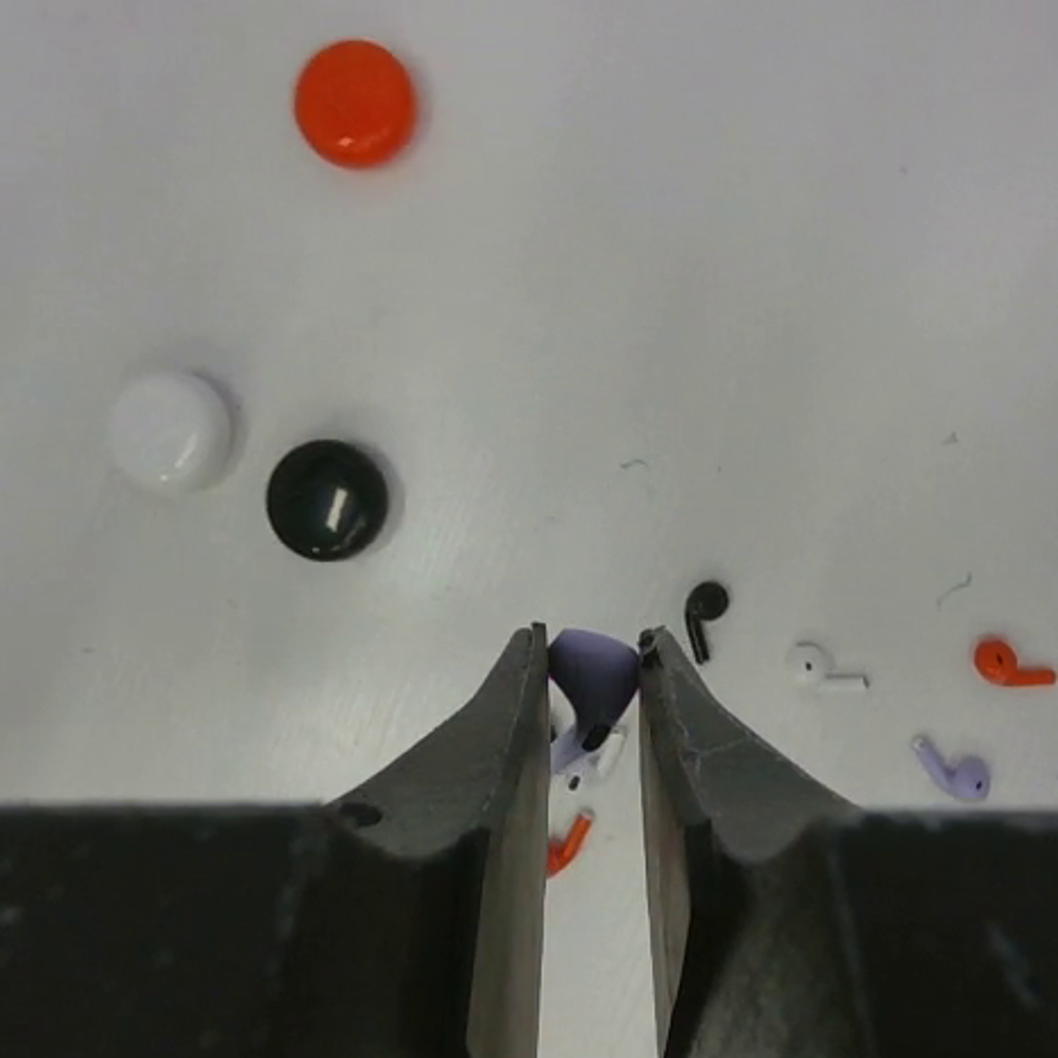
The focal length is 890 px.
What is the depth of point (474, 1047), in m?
0.065
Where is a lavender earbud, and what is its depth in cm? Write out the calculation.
Pixel: (963, 780)
Edges: (921, 760), (989, 786)
Span in pixels = sqrt((989 - 921)^2 + (786 - 760)^2) = 73 px
Real span: about 2.7 cm
Depth = focal length * real span / span in pixels = 890 * 2.7 / 73 = 32.9 cm
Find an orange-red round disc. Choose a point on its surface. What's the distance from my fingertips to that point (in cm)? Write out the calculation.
Where the fingertips would meet: at (598, 647), depth: about 14.9 cm
Orange-red round disc: at (354, 107), depth: about 34.7 cm
Forward = object depth - fingertip depth = 34.7 - 14.9 = 19.8 cm
Right of the fingertips: about -9.9 cm
Down from the fingertips: about -19.0 cm
Straight-line distance = sqrt(forward^2 + right^2 + down^2) = sqrt(19.8^2 + (-9.9)^2 + (-19.0)^2) = 29.2 cm
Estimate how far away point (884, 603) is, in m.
0.349
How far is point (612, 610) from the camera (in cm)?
35.7
